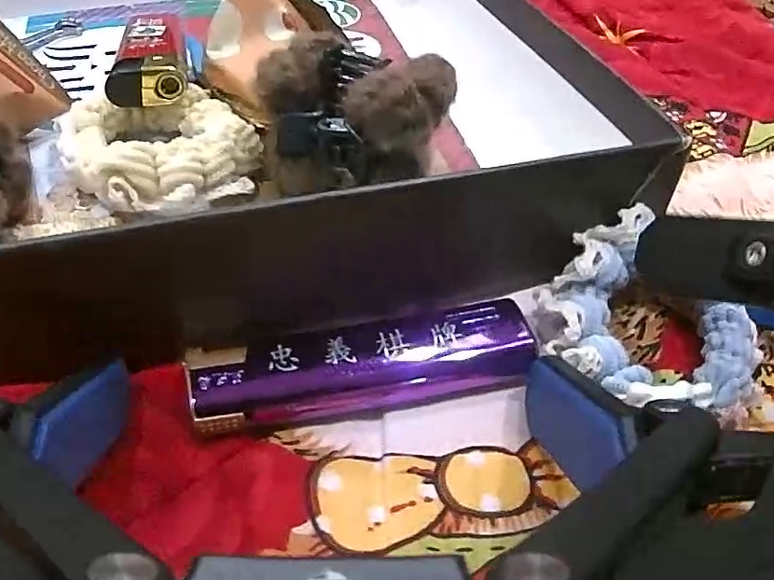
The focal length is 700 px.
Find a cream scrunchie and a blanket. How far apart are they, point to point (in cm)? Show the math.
Cream scrunchie: pixel (214, 148), depth: about 18.8 cm
Blanket: pixel (452, 480), depth: about 14.2 cm
Difference across the image: about 9.5 cm
Depth difference = 18.8 - 14.2 = 4.6 cm
Total distance = sqrt(difference across the image^2 + depth difference^2) = sqrt(9.5^2 + 4.6^2) = 10.6 cm
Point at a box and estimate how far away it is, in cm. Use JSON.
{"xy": [168, 304], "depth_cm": 15.0}
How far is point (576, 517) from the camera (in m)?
0.07
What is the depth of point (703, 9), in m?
0.34
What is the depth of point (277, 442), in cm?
14.9
